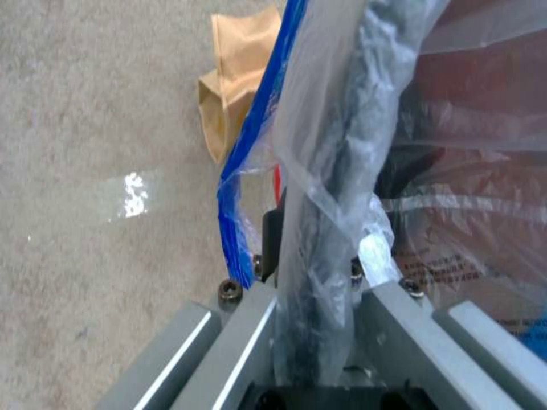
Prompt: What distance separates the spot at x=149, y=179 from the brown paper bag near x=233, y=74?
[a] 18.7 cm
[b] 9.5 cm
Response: a

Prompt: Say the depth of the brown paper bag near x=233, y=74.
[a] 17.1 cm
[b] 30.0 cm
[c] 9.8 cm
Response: b

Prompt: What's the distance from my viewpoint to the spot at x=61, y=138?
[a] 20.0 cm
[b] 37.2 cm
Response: b

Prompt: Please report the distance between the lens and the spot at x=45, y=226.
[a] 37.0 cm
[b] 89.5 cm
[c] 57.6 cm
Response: a

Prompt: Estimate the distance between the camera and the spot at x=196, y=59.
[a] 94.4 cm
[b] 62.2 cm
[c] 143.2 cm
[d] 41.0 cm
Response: d

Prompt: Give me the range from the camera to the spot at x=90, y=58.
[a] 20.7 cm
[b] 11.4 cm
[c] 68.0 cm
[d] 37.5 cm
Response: d

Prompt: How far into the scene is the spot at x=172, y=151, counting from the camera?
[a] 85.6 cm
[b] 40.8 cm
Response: b

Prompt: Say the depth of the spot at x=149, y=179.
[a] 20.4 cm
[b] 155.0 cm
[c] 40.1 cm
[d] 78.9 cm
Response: c

